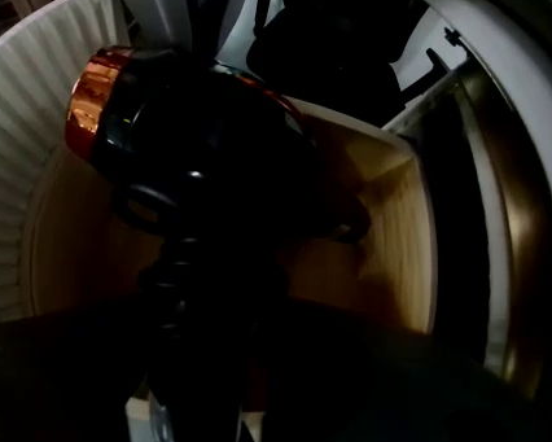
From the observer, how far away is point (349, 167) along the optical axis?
0.200 metres

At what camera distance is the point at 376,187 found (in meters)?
0.218

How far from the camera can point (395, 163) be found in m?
0.192

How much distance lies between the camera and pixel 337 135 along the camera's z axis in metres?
0.157

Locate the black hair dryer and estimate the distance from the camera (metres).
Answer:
(184, 143), 0.080 metres

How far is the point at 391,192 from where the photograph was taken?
0.202 meters

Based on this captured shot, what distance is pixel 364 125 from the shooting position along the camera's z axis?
0.505ft

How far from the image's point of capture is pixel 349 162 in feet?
0.629

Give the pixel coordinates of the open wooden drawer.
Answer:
[377,233]
